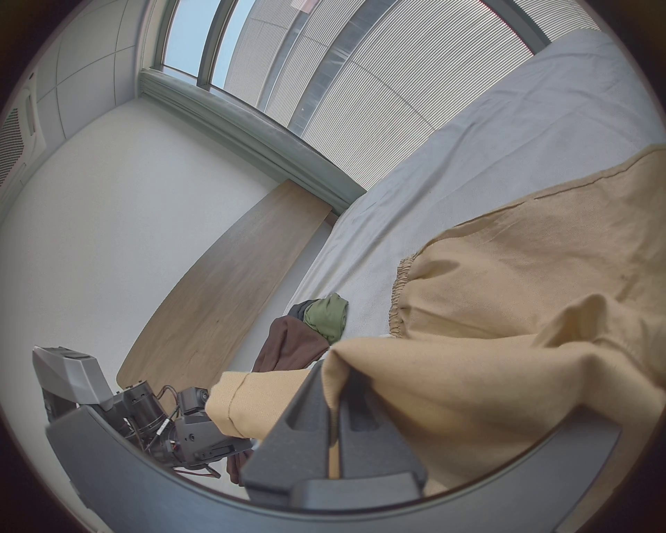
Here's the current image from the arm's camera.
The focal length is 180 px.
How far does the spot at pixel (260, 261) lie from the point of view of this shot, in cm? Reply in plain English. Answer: The depth of the spot at pixel (260, 261) is 88.9 cm.
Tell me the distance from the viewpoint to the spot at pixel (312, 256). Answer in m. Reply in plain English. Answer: The distance from the camera to the spot at pixel (312, 256) is 1.037 m.
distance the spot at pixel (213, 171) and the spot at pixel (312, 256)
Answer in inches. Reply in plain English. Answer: Between the spot at pixel (213, 171) and the spot at pixel (312, 256), the distance is 34.6 in.
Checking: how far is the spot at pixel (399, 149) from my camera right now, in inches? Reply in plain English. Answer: The spot at pixel (399, 149) lies at roughly 34.3 in from the camera.
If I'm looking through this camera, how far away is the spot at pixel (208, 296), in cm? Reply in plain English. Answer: Seen from the camera, the spot at pixel (208, 296) lies at a depth of 70.7 cm.
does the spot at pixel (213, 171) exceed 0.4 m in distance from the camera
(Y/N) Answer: Y
